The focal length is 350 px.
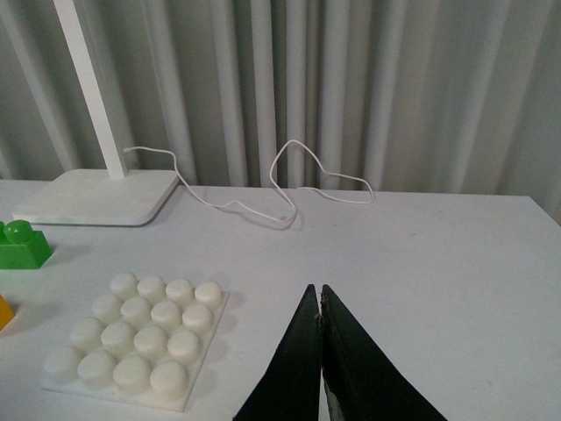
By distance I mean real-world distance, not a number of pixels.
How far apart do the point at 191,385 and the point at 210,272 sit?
0.476 ft

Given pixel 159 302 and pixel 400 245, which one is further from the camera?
pixel 400 245

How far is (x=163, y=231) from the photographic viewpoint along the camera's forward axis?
480 mm

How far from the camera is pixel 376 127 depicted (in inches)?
21.29

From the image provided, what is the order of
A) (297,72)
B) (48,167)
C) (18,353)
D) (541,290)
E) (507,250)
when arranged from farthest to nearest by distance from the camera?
1. (48,167)
2. (297,72)
3. (507,250)
4. (541,290)
5. (18,353)

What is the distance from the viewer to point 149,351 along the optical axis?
291mm

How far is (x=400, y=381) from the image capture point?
6.4 cm

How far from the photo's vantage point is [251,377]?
294 mm

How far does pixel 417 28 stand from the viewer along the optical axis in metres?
0.477

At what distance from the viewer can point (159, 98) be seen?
0.582 metres

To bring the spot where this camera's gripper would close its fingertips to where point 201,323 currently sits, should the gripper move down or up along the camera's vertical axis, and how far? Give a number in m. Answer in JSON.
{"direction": "down", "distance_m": 0.076}

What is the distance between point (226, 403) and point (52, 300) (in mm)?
235

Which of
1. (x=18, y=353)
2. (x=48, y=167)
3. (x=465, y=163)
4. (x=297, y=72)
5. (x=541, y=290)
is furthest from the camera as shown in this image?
(x=48, y=167)

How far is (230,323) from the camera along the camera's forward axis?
1.127 ft

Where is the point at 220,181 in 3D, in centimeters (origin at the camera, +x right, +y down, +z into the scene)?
(-11.2, -6.0, 64.7)

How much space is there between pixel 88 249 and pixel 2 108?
1.325 ft

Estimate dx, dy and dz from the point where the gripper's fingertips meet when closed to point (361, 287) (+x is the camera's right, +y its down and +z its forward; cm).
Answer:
(8.0, 5.7, 28.2)

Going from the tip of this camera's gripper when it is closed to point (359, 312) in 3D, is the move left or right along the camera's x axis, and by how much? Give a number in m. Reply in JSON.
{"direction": "right", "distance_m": 0.071}

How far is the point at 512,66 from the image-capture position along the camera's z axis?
484mm

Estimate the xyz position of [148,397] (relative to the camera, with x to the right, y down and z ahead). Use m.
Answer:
(-0.104, 0.143, 0.271)

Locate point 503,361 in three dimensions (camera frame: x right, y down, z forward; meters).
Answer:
(0.192, 0.127, 0.298)

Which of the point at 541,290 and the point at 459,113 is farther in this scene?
the point at 459,113

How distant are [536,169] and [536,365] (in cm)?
37.4

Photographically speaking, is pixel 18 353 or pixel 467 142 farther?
pixel 467 142

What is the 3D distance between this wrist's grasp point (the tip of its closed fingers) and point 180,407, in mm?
228

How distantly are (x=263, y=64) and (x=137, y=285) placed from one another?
1.134 ft

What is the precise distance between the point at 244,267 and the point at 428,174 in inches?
14.81
